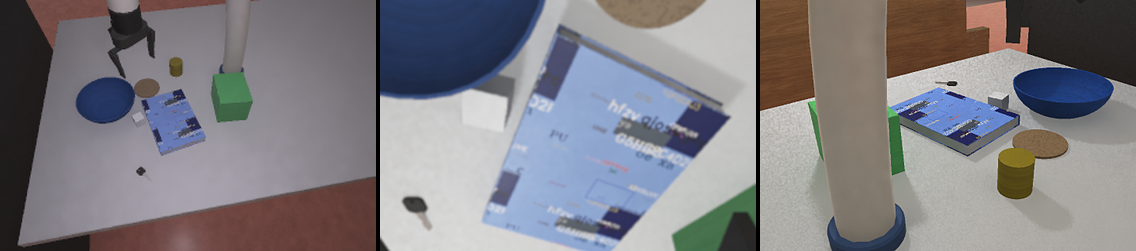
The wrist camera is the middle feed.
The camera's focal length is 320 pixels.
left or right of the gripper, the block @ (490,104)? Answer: Left
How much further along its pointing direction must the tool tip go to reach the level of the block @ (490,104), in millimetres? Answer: 137mm
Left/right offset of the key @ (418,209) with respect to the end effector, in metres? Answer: 0.174m left
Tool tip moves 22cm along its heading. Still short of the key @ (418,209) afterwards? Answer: No
